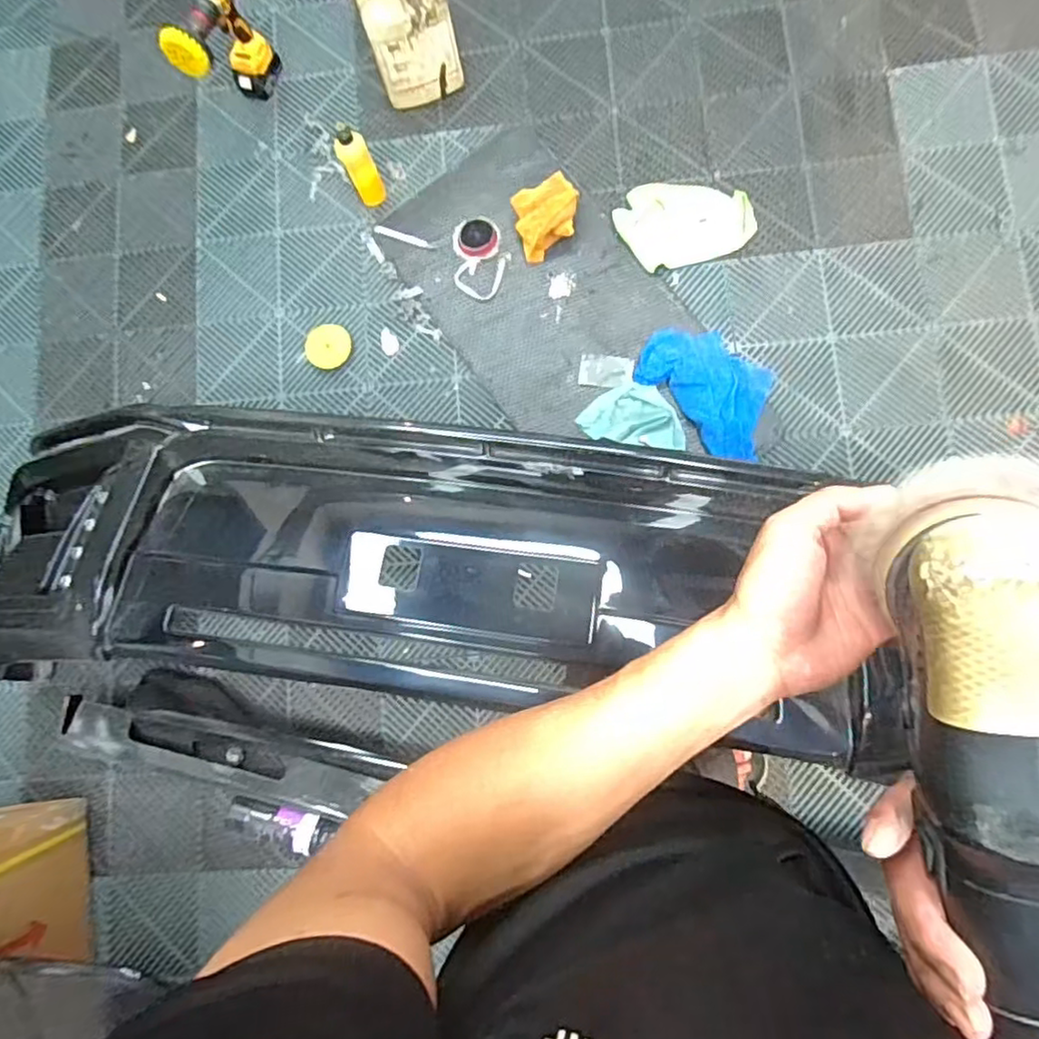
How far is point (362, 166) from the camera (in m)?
1.315
